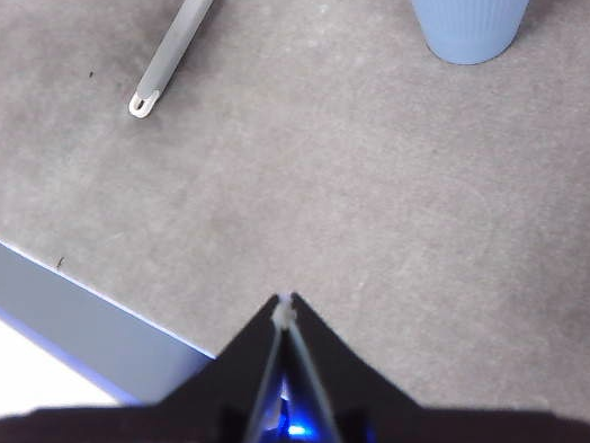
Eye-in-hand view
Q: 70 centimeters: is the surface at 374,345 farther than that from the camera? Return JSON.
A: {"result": false}
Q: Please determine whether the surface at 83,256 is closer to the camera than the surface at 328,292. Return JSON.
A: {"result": false}
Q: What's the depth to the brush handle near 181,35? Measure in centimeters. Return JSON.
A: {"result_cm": 38.3}
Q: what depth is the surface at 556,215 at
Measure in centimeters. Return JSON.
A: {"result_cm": 28.3}
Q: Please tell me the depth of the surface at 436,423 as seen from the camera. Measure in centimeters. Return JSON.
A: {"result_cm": 5.7}
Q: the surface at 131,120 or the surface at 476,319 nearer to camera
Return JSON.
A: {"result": "surface at 476,319"}
